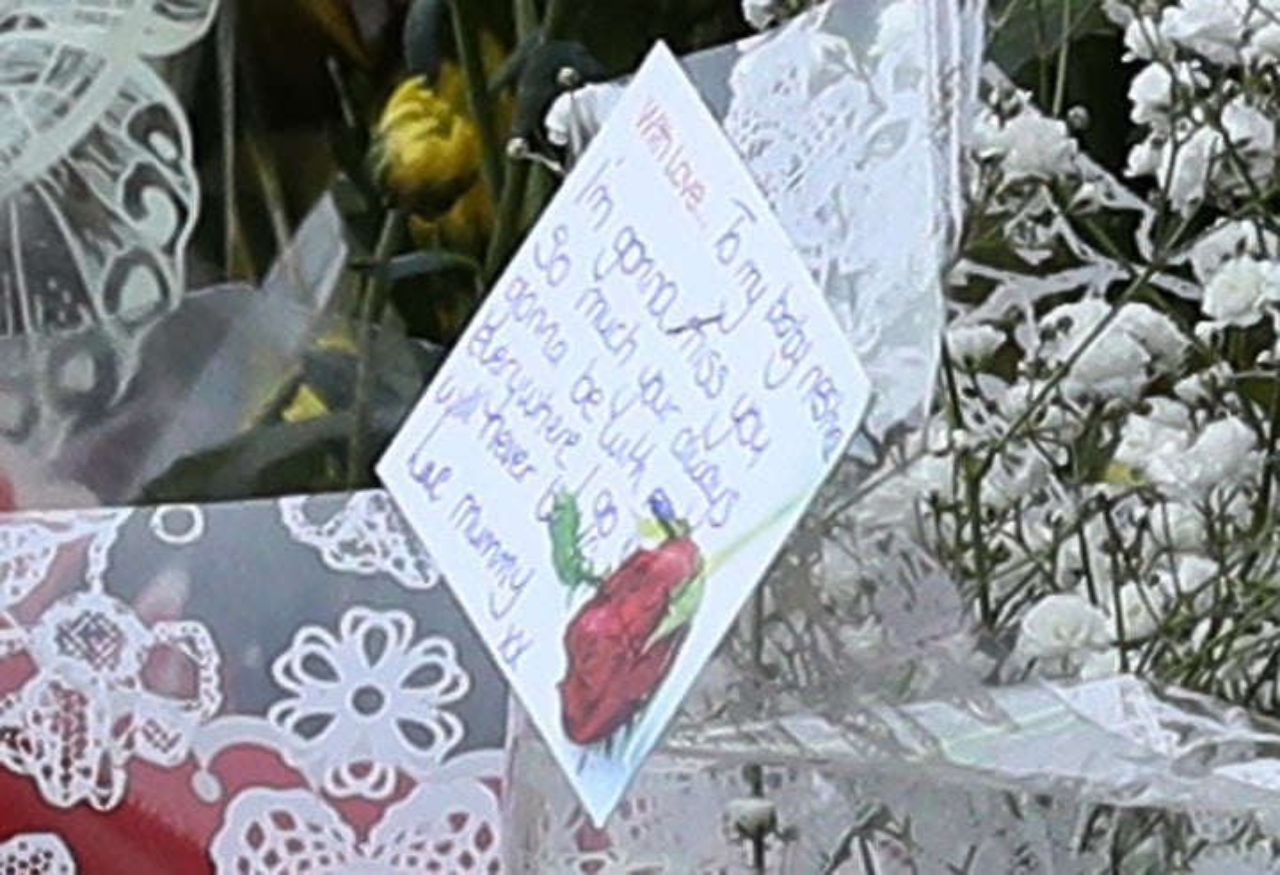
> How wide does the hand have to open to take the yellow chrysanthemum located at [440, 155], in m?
0.025
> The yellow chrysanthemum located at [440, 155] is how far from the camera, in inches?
35.3
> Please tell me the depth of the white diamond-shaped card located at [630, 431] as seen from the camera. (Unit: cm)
73.4
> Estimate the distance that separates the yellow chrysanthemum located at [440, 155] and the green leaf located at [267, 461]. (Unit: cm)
6.5
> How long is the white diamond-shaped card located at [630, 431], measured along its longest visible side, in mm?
114
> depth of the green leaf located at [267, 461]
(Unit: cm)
89.4
